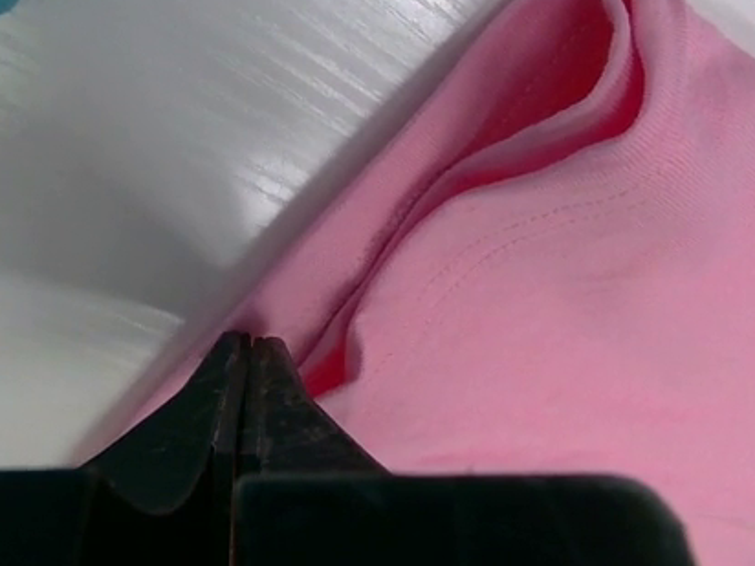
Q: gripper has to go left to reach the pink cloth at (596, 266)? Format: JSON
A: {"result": false}
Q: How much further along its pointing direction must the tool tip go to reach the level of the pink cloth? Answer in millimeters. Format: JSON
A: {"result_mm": 16}
